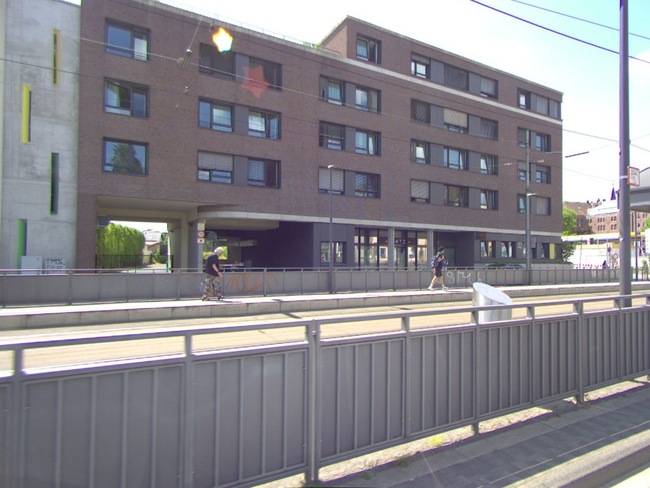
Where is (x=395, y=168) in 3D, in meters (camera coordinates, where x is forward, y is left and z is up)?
(29.06, -5.19, 5.24)

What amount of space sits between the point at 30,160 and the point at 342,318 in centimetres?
1758

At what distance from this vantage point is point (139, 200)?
23226mm

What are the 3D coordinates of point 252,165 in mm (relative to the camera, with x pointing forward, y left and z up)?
(24309, 4324, 4553)

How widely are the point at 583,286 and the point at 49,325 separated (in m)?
21.9

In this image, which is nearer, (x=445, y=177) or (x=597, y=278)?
(x=597, y=278)

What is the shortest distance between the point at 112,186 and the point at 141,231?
124ft

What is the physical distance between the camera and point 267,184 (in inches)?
972

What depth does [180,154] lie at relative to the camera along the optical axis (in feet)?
72.1

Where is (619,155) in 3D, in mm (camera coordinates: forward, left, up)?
(4523, -3392, 973)

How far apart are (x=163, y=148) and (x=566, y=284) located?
70.6 ft

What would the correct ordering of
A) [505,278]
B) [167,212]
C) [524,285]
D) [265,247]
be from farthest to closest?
[265,247] > [167,212] > [505,278] > [524,285]

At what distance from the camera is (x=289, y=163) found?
25.0 meters

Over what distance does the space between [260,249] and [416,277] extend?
63.4 feet

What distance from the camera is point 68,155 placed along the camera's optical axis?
65.0 feet

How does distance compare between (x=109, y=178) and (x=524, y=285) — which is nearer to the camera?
(x=524, y=285)

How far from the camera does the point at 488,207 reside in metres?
33.8

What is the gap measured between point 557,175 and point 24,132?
137 feet

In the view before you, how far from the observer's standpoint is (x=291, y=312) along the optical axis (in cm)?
1139

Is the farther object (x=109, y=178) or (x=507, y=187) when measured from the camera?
(x=507, y=187)

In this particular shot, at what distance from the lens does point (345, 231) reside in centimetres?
2700

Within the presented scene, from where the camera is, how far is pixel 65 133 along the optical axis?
19.7m

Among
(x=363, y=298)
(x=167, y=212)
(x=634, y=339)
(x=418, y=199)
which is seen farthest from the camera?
(x=418, y=199)
